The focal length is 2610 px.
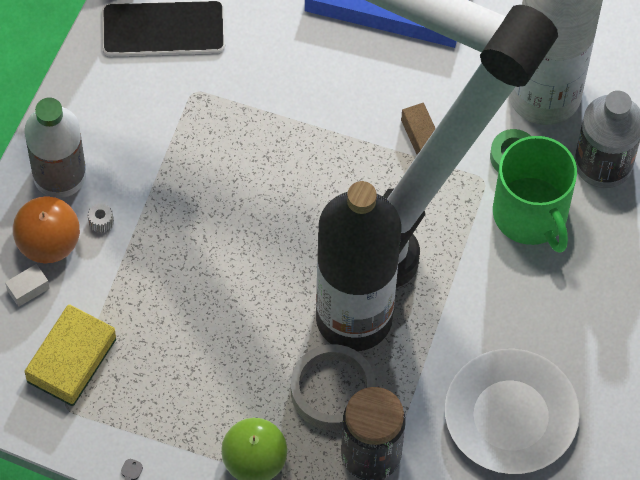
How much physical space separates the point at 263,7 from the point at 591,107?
17.18 inches

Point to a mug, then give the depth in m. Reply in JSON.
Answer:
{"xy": [535, 192], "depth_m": 3.036}

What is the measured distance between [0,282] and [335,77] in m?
0.470

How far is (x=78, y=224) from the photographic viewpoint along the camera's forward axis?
296.8cm

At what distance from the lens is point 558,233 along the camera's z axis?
2.934 metres

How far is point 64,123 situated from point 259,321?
0.315 metres

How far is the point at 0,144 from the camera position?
384.0cm

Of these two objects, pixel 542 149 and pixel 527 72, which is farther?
pixel 542 149

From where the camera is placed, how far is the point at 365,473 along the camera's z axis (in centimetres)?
285.9

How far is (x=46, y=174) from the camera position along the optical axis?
2978 mm

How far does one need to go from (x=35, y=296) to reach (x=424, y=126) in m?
0.493

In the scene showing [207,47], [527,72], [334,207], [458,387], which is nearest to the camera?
[527,72]

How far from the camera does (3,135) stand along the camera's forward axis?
12.621 ft

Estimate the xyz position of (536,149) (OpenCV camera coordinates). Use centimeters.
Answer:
(24.7, -10.3, 298.0)

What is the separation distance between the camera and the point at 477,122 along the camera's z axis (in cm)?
256.0

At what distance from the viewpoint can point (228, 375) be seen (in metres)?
2.936

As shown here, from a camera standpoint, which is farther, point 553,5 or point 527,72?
point 553,5

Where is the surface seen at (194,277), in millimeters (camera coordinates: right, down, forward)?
(-144, 43, 2988)
